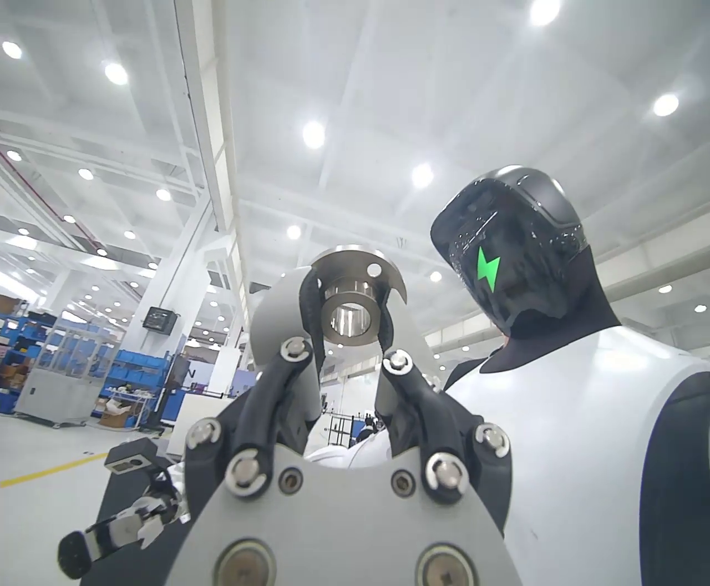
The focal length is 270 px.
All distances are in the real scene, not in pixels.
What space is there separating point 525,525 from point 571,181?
6.11 metres

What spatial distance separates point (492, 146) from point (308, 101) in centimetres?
304.7

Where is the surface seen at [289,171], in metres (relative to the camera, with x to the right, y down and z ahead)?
(-1.110, -2.450, 5.148)

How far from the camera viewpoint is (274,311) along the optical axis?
100 millimetres

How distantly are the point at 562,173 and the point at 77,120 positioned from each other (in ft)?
28.19

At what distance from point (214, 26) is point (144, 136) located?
2.39 meters

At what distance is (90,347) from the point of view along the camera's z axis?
488.8cm

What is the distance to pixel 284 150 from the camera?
15.742 feet

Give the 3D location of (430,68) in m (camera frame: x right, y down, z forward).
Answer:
(1.159, -3.145, 3.492)

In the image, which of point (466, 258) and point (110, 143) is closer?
point (466, 258)

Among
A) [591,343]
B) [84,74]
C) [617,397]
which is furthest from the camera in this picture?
[84,74]

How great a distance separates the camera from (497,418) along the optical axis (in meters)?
0.25

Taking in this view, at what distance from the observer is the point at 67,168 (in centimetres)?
515.4

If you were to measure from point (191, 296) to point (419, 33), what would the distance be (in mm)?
6743

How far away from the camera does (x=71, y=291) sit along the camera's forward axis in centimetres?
671.2

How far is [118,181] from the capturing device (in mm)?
5424

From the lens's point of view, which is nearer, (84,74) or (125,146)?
(84,74)

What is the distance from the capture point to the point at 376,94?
3.85 meters

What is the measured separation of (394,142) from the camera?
4.41 meters

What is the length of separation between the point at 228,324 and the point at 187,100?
618.4cm

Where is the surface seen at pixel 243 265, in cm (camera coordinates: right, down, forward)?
(-305.1, -93.2, 785.0)

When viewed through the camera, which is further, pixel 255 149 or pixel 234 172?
pixel 234 172

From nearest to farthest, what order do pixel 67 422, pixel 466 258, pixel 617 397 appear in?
pixel 617 397 < pixel 466 258 < pixel 67 422
